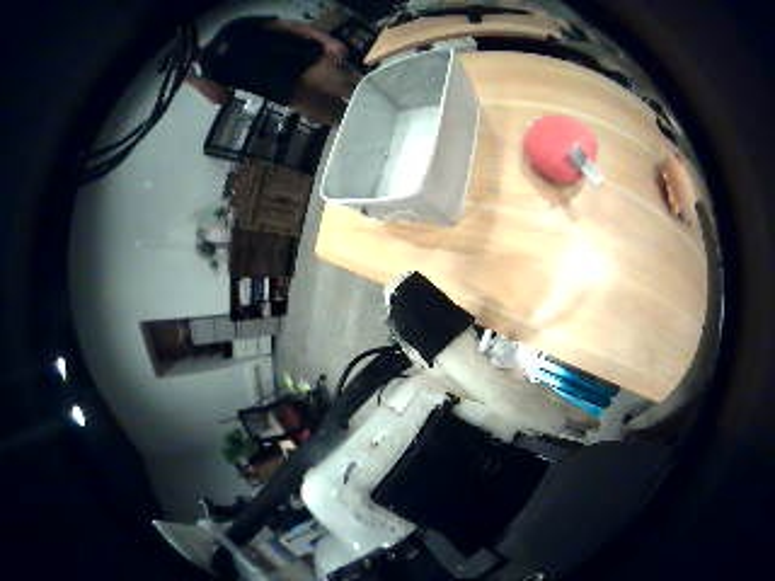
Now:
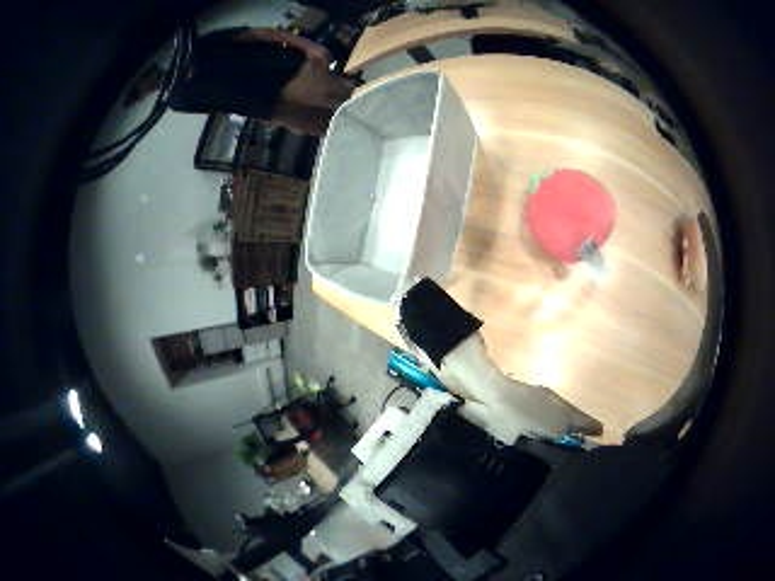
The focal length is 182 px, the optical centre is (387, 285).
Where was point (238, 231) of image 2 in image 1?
[239, 218]
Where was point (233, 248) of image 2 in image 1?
[233, 235]
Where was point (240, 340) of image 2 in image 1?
[231, 333]
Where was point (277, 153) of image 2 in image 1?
[284, 147]
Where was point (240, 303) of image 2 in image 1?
[235, 294]
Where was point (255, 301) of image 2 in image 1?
[250, 293]
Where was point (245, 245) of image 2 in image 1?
[245, 233]
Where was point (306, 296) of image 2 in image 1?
[302, 290]
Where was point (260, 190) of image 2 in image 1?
[265, 180]
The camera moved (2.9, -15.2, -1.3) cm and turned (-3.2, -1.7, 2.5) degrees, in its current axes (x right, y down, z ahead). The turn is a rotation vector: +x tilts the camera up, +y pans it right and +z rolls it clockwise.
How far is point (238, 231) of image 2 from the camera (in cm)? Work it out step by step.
Same point in image 1: (239, 218)
Lens distortion: too large to triangulate
Estimated depth: about 155.0 cm
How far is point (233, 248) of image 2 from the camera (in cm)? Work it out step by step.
Same point in image 1: (233, 235)
Lens distortion: too large to triangulate
Estimated depth: about 159.5 cm
